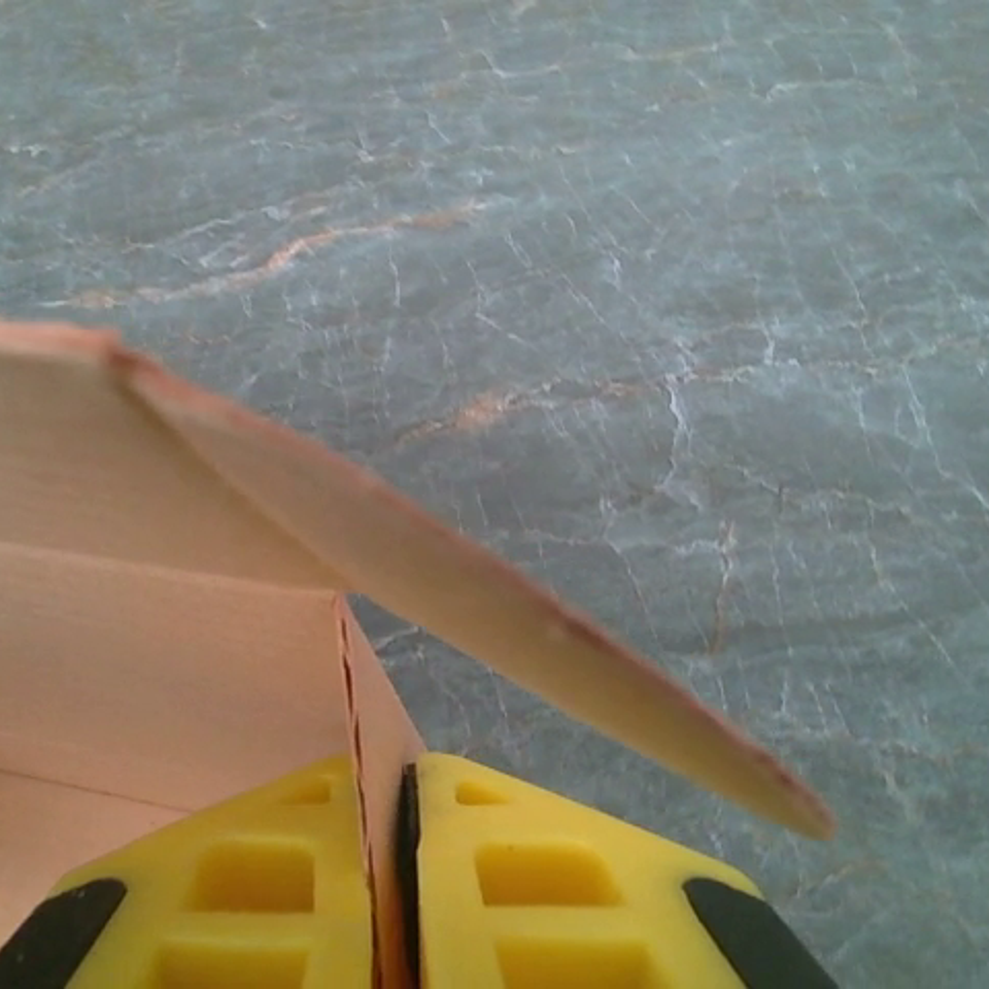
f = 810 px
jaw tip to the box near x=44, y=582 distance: 2 inches
